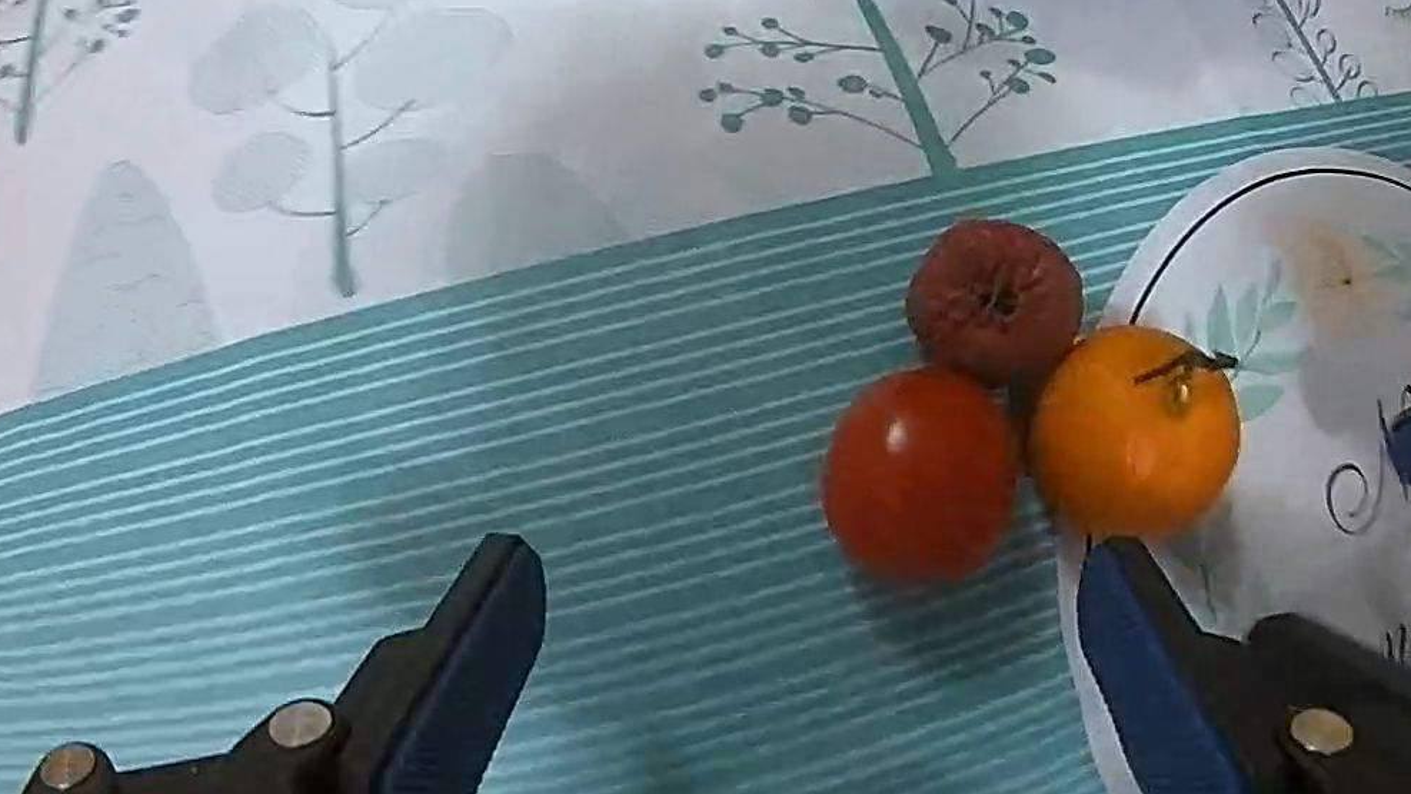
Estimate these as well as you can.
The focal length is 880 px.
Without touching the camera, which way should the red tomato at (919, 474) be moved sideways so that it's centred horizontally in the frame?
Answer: left
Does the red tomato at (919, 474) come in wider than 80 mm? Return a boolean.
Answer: false
